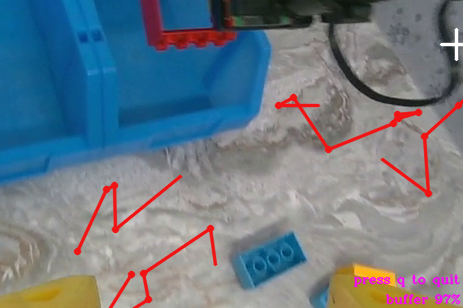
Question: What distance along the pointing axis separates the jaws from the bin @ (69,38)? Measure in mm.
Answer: 255

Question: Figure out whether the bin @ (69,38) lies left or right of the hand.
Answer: left

